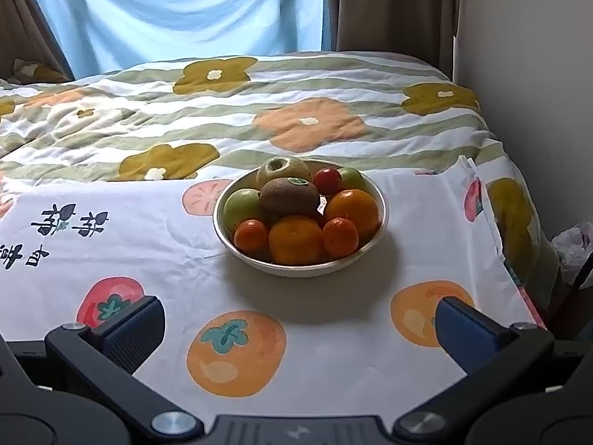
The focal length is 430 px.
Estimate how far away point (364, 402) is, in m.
0.33
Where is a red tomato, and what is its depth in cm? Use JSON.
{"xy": [109, 295], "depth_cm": 43.3}
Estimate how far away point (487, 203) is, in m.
0.48
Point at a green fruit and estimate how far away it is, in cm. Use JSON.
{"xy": [241, 208], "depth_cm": 46.6}
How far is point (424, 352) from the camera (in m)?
0.37
